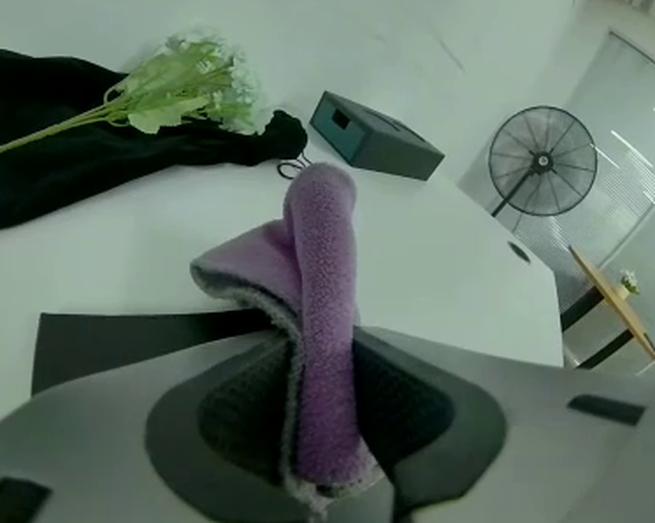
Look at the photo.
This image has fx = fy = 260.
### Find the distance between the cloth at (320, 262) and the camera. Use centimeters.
Approximately 10.7 cm.

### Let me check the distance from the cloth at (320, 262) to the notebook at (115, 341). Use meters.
approx 0.093 m

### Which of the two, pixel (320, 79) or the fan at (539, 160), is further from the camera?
The fan at (539, 160).

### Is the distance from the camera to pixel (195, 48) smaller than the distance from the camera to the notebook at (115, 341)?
no

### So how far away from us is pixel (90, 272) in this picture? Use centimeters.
Around 11.2 cm.

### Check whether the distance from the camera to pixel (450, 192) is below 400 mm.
no

